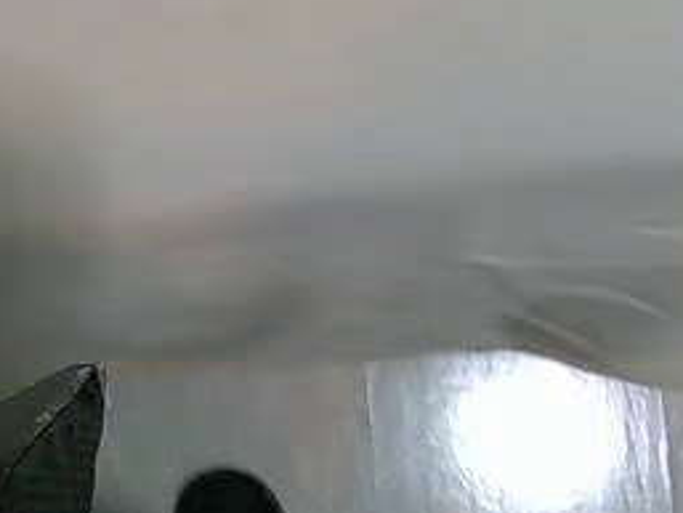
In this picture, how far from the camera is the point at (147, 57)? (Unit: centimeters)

26.6 centimeters.

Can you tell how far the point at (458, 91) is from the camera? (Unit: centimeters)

26.8 centimeters.

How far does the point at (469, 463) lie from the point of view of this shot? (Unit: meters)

0.675 meters.

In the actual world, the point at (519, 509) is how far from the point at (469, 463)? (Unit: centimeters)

4.2 centimeters.

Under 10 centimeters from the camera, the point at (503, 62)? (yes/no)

No.

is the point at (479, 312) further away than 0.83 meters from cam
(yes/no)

No.

